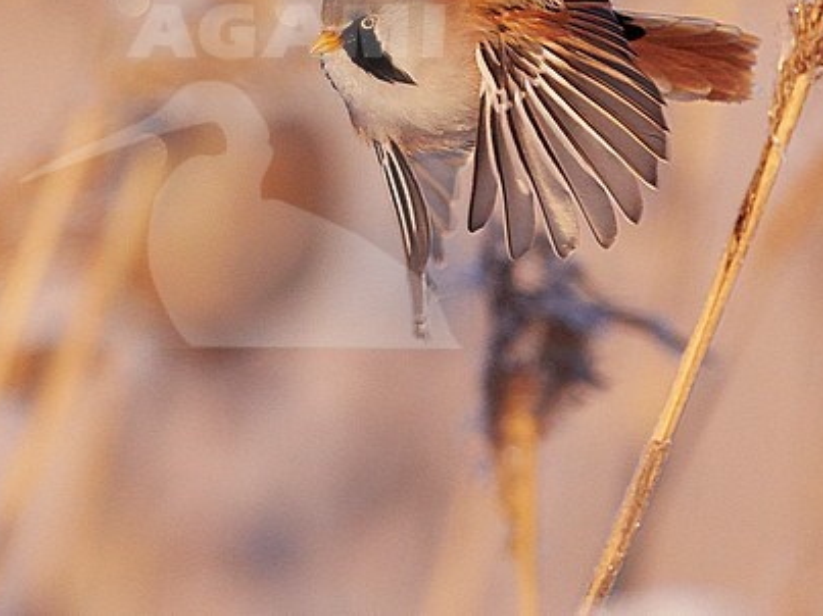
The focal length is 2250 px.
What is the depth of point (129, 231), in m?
0.556
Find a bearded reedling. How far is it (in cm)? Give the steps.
Position in the image: (511, 84)
Opposite edges: (315, 52), (744, 96)
Size in the image = sqrt((744 - 315)^2 + (96 - 52)^2) = 431 px
Real size: about 9.5 cm
Depth = focal length * real size / size in the image = 2250 * 9.5 / 431 = 49.6 cm
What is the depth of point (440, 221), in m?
0.533
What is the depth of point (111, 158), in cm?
55.7
